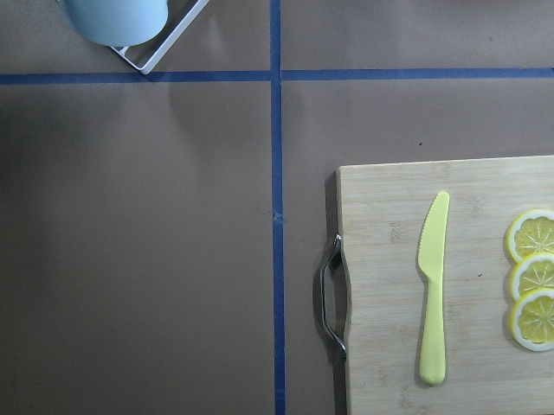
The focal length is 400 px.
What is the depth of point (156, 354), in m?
0.370
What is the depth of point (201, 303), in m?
0.372
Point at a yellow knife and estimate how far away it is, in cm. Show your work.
Location: (434, 233)
Opposite edges: (430, 385), (434, 200)
Apparent size = sqrt((434 - 430)^2 + (385 - 200)^2) = 185 px
True size ≈ 16.6 cm
Depth = focal length * true size / apparent size = 400 * 16.6 / 185 = 35.9 cm
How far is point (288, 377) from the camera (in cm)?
37.3
